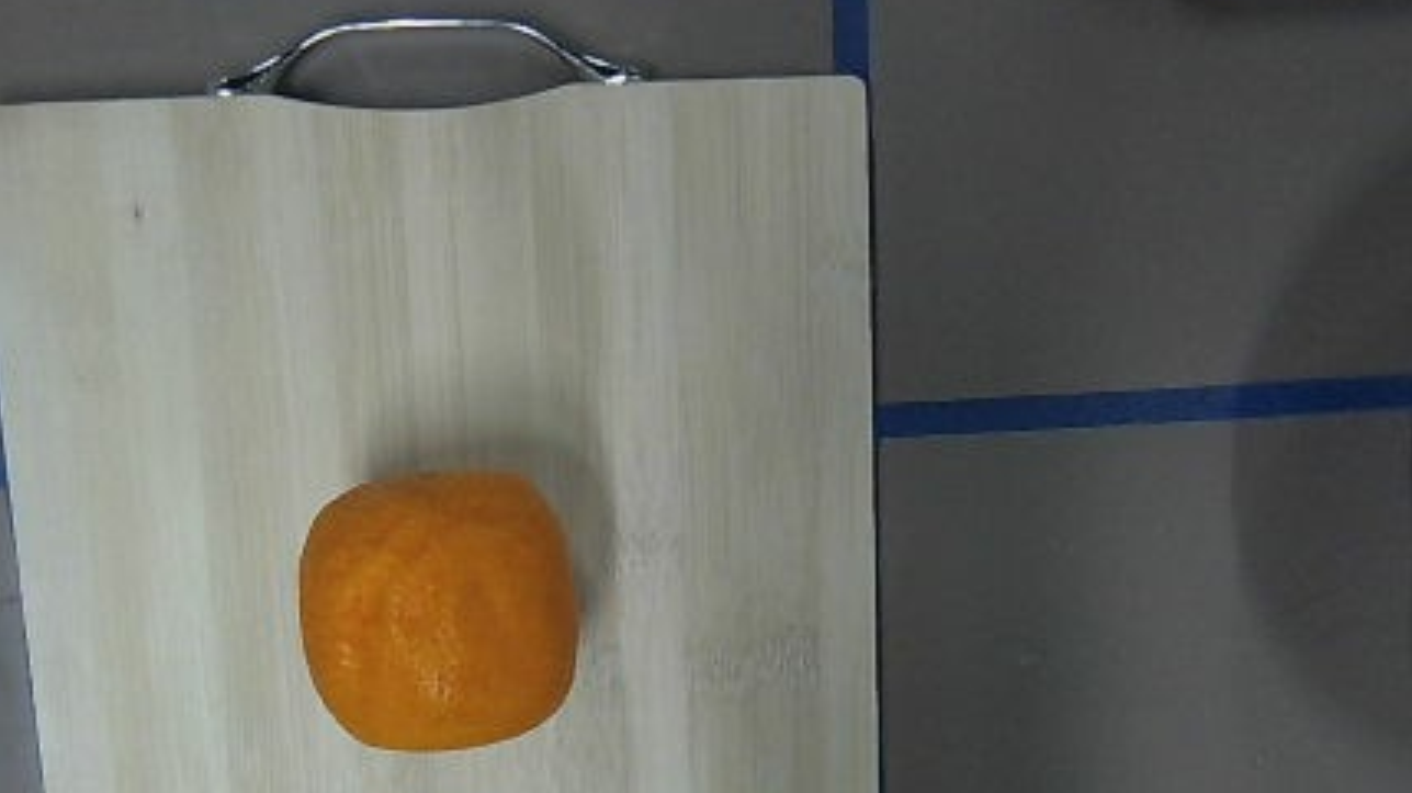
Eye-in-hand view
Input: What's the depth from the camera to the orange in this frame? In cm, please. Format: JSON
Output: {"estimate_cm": 36.4}
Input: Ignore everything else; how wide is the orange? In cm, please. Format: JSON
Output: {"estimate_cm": 7.0}
